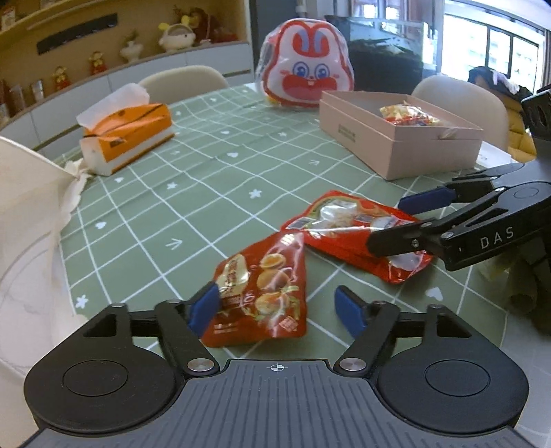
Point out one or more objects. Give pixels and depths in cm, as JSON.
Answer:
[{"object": "green checked tablecloth", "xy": [193, 193], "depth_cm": 27.9}, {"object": "small quail-egg packet", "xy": [262, 293], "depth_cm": 13.8}]

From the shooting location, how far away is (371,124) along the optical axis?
282 mm

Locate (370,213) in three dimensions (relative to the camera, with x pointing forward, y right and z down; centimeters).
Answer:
(20.8, 8.0, -1.3)

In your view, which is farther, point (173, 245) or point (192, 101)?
point (192, 101)

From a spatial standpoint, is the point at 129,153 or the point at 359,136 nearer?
the point at 359,136

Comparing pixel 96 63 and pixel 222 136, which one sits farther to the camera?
pixel 96 63

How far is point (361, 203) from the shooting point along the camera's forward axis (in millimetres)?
221

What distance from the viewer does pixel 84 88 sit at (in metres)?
0.802

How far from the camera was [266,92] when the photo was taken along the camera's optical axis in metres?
0.489

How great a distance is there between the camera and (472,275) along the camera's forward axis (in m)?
0.170

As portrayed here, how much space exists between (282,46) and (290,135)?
0.758 feet

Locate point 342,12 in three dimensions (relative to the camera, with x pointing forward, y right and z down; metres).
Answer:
(1.838, 0.668, -2.145)

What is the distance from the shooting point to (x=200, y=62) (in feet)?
3.724

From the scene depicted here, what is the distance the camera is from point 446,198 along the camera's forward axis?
0.196m

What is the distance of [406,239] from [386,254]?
19 mm

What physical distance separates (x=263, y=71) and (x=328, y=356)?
532mm

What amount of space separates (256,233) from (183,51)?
132.8 centimetres

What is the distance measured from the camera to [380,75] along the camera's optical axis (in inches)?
69.60
